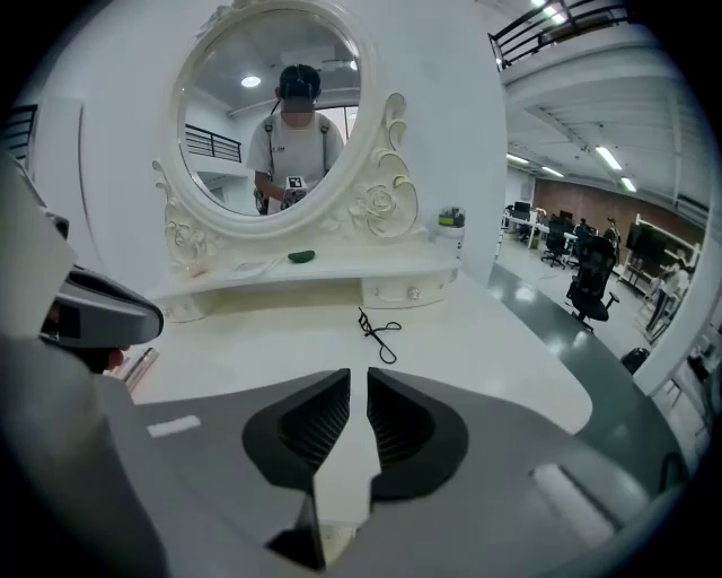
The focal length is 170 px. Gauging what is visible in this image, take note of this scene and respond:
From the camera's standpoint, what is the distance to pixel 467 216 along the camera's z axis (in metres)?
0.380

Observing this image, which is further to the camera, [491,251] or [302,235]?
[491,251]

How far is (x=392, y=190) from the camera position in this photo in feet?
1.062

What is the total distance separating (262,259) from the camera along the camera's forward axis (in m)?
0.356

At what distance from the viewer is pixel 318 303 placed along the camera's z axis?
0.362 metres

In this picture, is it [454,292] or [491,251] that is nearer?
[454,292]

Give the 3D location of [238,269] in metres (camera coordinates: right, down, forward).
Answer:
(-0.255, -0.033, 0.319)

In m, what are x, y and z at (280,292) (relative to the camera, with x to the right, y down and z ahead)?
(-0.196, 0.021, 0.407)

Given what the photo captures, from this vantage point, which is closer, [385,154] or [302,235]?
[385,154]

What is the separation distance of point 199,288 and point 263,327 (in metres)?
0.163

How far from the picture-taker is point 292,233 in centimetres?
35.2

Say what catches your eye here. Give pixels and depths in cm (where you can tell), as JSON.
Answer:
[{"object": "green compact", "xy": [300, 255], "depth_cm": 33.1}, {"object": "ornate oval mirror", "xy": [275, 112]}, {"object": "black eyelash curler", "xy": [372, 331], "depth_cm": 27.1}]

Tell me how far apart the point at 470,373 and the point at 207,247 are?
23.71 inches

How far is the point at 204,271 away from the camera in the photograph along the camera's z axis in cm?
33.7

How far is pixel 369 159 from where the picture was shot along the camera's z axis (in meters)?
0.293

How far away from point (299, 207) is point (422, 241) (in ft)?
0.934

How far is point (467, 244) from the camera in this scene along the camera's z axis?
0.425m

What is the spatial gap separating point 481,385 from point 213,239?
0.597m
